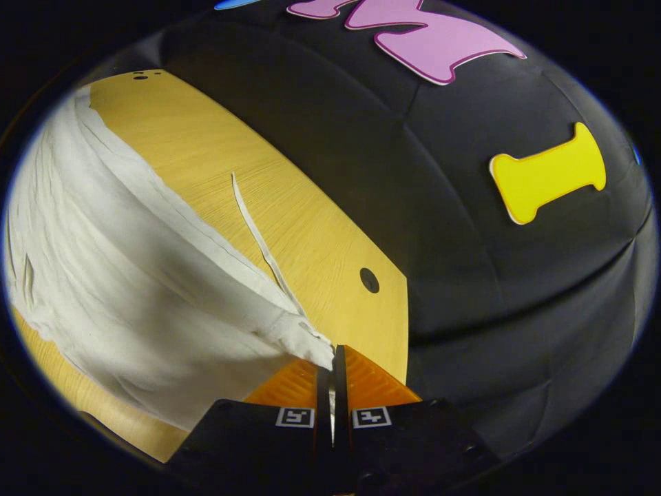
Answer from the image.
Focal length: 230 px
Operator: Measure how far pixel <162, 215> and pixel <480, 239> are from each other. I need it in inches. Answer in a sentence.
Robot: The estimated distance from pixel <480, 239> to pixel <162, 215> is 20.8 inches.
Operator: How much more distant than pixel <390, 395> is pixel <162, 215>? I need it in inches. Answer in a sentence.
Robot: The offset in depth of pixel <162, 215> relative to pixel <390, 395> is 3.4 inches.
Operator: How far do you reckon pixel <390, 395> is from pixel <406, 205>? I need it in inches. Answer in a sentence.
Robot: Taking depth into account, pixel <390, 395> and pixel <406, 205> are 15.7 inches apart.
